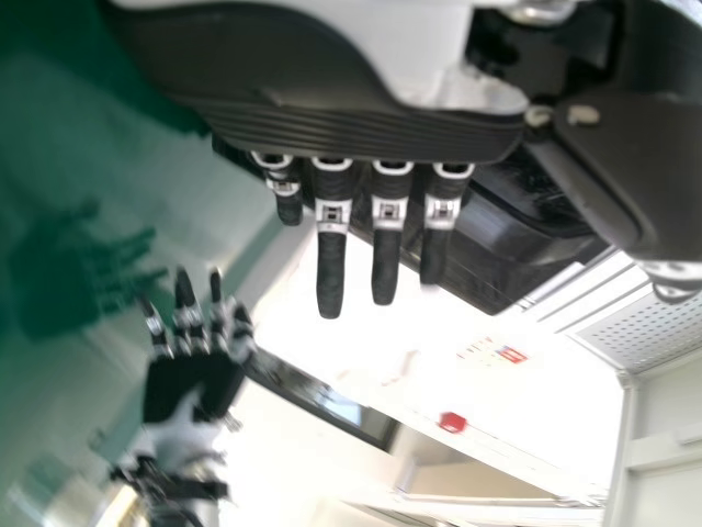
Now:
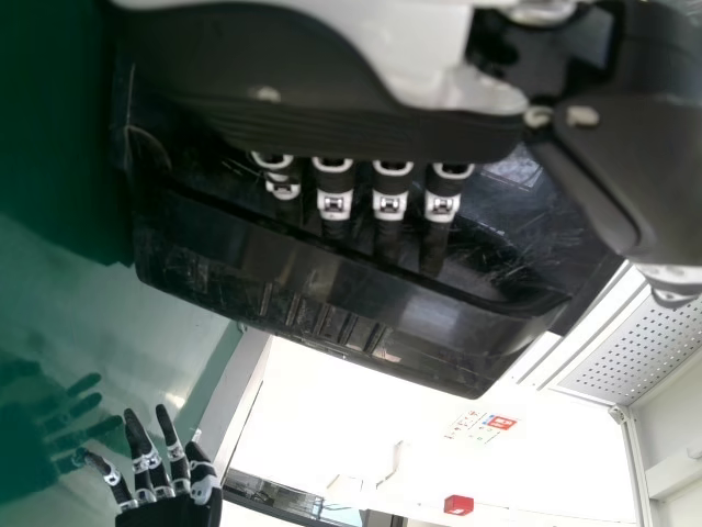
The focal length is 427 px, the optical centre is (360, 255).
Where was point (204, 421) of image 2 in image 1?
[239, 292]
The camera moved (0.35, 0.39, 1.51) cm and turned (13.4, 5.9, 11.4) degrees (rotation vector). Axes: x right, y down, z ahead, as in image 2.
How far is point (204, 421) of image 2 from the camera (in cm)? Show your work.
Same point in image 1: (239, 292)
Lens distortion: too large to triangulate
Estimated depth ≈ 46.3 cm
